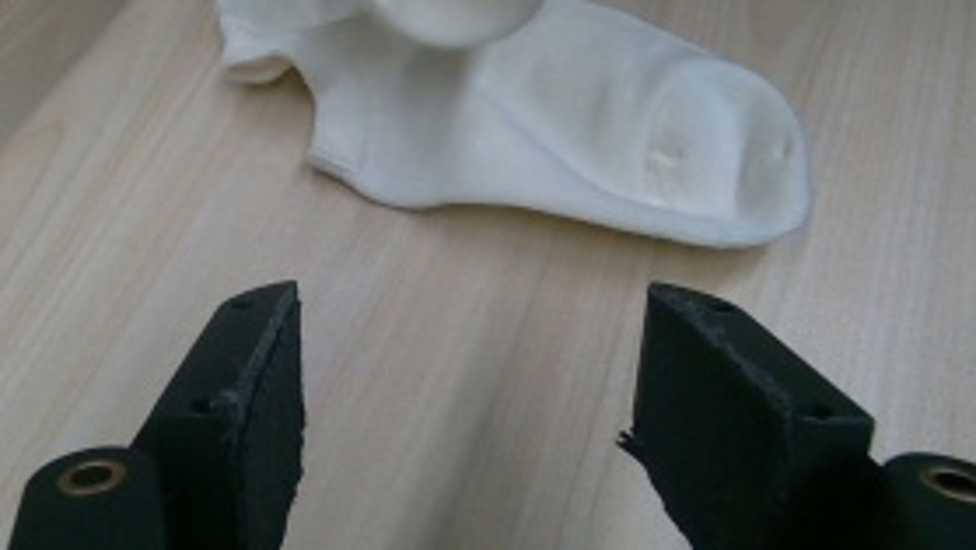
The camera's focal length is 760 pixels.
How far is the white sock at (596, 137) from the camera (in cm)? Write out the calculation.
True size ~ 15.4 cm
Opposite edges: (222, 21), (806, 203)
Apparent size = sqrt((806 - 222)**2 + (203 - 21)**2) = 612 px
Depth = focal length * true size / apparent size = 760 * 15.4 / 612 = 19.1 cm
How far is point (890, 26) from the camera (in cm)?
21.3
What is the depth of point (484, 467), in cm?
15.8
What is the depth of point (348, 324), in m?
0.173
